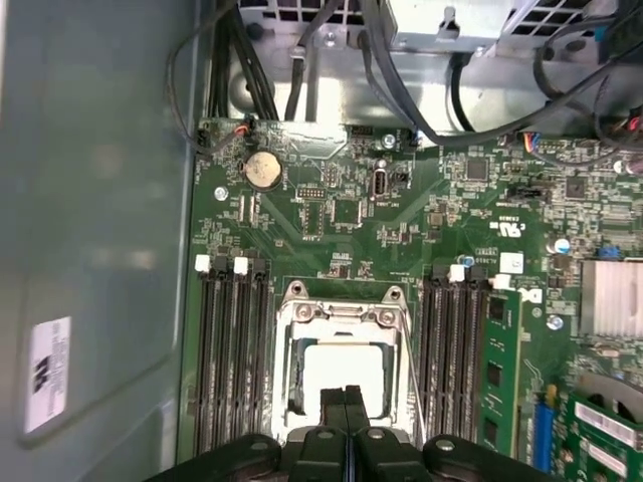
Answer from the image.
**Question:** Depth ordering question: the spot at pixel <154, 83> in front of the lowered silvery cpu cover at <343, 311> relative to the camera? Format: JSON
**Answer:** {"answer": true}

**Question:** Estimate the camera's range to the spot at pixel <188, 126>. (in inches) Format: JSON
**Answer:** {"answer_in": 8.7}

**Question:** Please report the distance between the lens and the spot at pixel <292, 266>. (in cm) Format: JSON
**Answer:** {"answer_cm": 22.7}

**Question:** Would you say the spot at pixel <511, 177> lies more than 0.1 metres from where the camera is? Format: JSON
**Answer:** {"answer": true}

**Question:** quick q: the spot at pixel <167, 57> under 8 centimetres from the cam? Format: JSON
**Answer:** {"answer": false}

